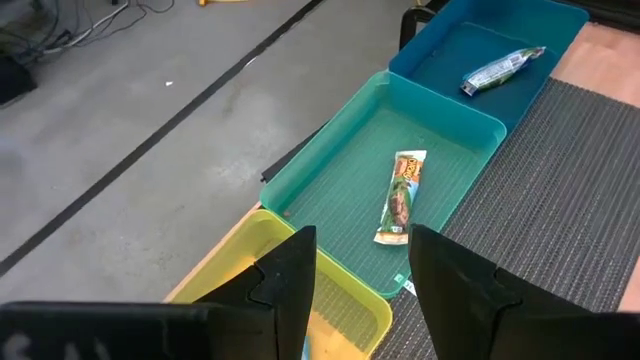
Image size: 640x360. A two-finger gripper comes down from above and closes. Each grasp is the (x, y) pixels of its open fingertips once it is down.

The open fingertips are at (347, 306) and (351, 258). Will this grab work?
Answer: Yes

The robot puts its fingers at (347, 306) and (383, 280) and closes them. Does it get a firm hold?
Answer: Yes

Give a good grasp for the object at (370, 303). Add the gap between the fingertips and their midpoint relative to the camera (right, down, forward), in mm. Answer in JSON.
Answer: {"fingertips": [[348, 299], [369, 279]], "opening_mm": 30, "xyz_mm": [38, 109, 332]}

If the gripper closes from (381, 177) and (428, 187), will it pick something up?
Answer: Yes

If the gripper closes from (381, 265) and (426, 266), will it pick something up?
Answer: No

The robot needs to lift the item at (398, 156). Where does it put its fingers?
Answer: [[379, 192], [422, 201]]

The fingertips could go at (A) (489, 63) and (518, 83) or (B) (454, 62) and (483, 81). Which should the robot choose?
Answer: A

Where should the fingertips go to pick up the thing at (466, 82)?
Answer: [[469, 68], [522, 85]]

